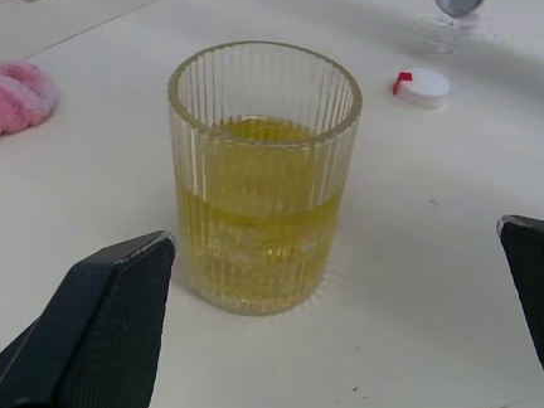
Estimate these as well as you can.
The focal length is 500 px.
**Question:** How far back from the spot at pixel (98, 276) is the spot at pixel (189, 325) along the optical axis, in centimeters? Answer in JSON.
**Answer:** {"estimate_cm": 13.8}

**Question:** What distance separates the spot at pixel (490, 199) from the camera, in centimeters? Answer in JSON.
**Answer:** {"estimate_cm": 27.7}

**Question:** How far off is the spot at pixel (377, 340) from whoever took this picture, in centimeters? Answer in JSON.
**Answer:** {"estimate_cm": 21.0}

